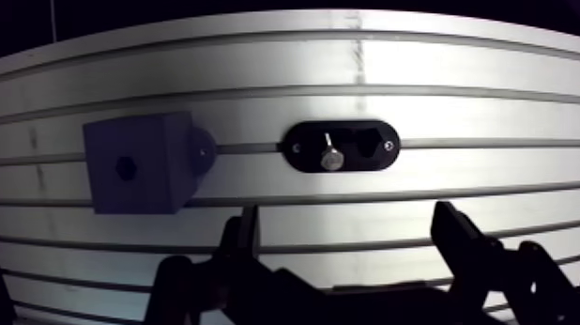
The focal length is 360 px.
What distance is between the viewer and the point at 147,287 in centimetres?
35.9

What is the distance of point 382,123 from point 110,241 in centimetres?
30.1

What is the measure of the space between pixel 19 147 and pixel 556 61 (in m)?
0.605

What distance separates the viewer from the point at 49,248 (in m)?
0.350

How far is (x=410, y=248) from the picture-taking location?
343 mm

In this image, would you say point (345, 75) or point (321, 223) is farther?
point (321, 223)

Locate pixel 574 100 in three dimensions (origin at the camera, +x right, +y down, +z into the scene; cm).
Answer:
(32.7, -7.4, 31.4)

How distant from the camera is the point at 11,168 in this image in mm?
332

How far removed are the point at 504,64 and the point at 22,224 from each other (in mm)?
567

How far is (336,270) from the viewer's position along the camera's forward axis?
0.348 metres

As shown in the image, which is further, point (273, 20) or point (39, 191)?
point (39, 191)

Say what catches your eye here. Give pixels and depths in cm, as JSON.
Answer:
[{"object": "black oval holder", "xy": [376, 153], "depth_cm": 30.5}, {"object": "blue-grey block", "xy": [160, 175], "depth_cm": 25.8}]

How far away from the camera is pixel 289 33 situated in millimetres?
310

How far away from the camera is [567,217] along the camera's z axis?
1.100 ft

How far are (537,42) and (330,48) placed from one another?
226 mm

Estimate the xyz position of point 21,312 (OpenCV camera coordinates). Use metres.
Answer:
(-0.381, 0.210, 0.372)

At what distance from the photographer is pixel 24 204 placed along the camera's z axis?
0.344 m

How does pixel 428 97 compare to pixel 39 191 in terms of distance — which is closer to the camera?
pixel 428 97
